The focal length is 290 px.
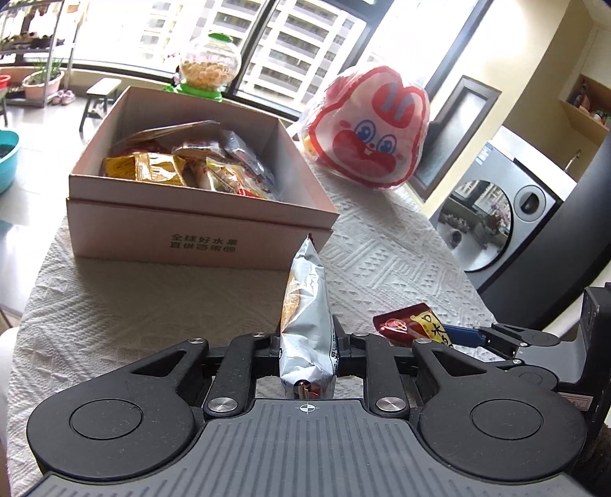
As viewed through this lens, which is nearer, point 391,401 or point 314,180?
point 391,401

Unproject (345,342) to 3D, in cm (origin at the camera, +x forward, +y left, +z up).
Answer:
(10.8, -1.5, -3.5)

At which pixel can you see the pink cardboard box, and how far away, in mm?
(199, 233), 182 mm

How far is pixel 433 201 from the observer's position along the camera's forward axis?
5.654 ft

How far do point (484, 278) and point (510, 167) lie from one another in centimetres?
59.7

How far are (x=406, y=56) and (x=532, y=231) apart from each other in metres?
1.583

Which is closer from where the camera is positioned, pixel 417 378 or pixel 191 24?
pixel 417 378

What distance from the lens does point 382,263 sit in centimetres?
33.1

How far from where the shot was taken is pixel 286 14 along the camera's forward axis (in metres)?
1.404

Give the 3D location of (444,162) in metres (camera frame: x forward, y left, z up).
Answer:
(1.687, -0.923, 0.599)

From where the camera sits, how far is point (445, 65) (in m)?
1.648

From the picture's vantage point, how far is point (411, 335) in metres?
0.212

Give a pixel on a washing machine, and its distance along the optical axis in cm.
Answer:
[507,213], 113.8 cm

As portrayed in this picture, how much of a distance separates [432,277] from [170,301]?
1.077ft

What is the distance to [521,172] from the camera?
1081 mm

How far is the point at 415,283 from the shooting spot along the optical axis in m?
0.335

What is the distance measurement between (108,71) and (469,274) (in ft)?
8.574

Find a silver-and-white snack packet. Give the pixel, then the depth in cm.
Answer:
(306, 316), 10.6 cm

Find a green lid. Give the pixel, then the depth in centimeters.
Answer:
[221, 38], 28.9 centimeters

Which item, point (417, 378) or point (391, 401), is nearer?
point (391, 401)

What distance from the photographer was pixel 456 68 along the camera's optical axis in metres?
1.604
